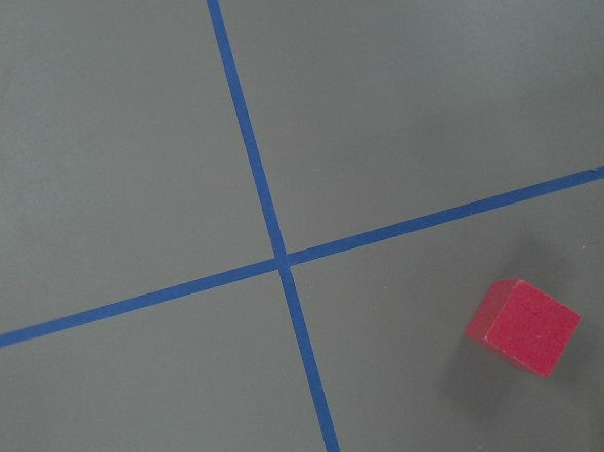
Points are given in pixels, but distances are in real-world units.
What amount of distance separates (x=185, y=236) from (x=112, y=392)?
139 millimetres

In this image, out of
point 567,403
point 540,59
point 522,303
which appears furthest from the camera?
point 540,59

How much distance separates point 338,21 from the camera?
0.418m

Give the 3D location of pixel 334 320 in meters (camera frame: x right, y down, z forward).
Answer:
(0.026, 0.077, 0.387)

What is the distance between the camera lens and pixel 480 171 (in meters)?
0.399

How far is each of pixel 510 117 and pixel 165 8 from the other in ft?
1.039

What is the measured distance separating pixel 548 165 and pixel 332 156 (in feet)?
0.589

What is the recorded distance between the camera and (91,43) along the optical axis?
0.422m

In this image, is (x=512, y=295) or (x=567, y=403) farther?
(x=567, y=403)

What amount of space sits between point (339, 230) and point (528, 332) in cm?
15.9

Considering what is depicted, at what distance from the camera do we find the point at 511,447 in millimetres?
372

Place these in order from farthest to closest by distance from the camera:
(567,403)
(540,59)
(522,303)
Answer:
(540,59) → (567,403) → (522,303)

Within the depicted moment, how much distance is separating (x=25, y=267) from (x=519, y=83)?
0.449 m

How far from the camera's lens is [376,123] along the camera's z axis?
40.6 centimetres

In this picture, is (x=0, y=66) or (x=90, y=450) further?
(x=0, y=66)

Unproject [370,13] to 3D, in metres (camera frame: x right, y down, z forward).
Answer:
(0.060, -0.187, 0.419)

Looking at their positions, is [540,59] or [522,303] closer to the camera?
[522,303]

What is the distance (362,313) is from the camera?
0.387 m

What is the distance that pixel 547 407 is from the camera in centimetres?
37.5

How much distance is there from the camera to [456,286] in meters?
0.388

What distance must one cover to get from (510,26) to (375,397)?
1.101ft

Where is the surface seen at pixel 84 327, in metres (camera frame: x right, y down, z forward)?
(-0.180, 0.084, 0.392)

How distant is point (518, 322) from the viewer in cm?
33.7
